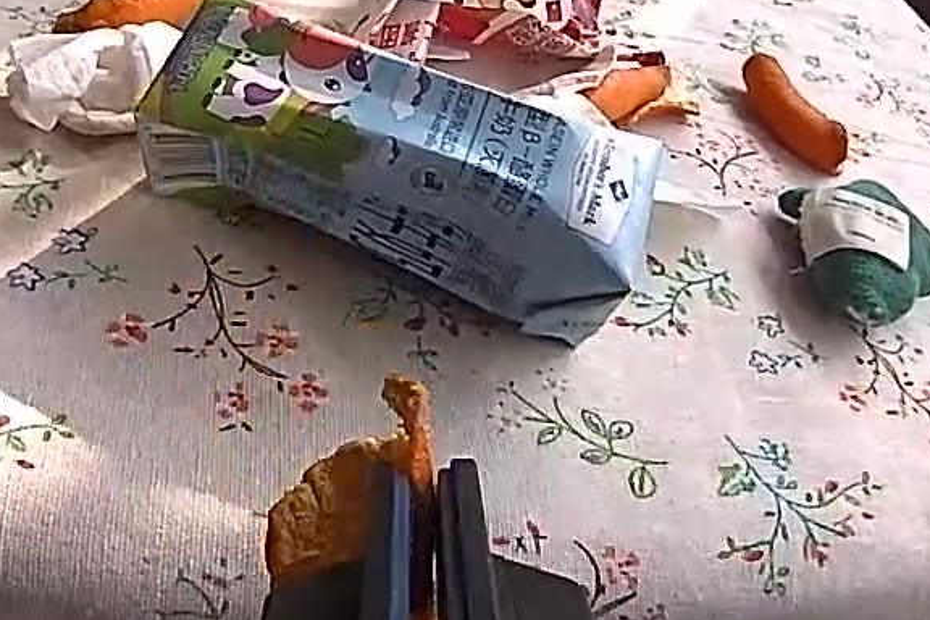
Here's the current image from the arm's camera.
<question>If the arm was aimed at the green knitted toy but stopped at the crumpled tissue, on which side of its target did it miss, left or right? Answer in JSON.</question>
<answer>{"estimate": "left"}</answer>
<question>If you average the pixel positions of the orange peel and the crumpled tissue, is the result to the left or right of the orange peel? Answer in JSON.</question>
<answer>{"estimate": "left"}</answer>
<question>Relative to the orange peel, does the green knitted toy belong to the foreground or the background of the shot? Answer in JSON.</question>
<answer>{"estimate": "the background"}</answer>
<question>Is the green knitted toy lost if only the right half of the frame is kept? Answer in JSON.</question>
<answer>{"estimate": "no"}</answer>
